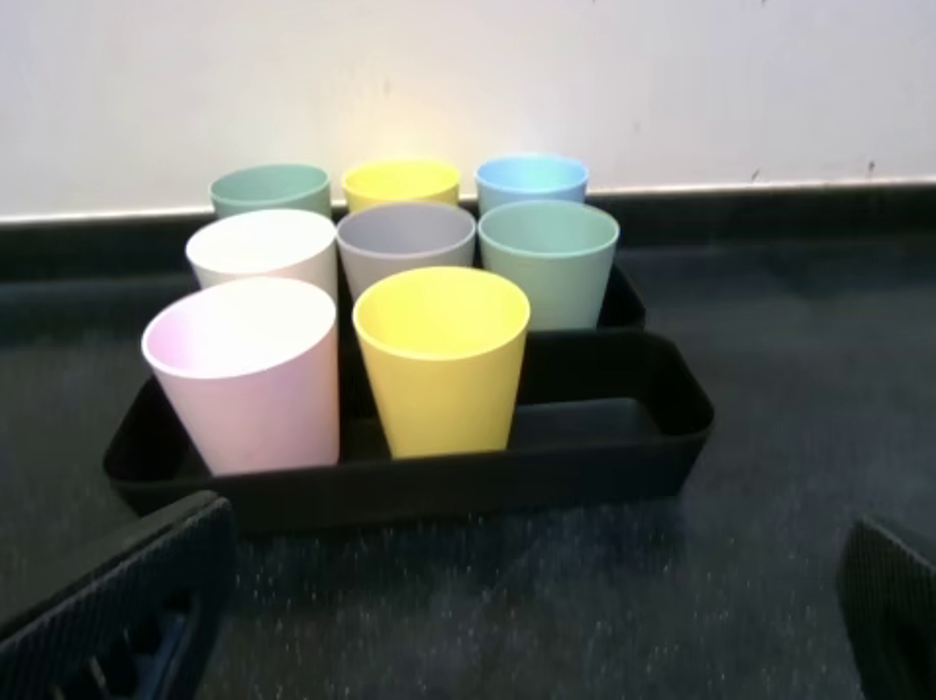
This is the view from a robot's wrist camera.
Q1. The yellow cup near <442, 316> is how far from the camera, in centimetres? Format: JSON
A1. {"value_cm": 30.6}

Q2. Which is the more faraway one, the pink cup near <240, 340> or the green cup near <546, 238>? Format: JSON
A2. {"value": "green cup"}

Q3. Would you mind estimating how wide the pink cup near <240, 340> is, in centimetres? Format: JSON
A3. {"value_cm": 6.5}

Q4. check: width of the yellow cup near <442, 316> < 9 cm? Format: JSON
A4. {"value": true}

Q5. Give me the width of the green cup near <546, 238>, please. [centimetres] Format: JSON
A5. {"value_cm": 6.6}

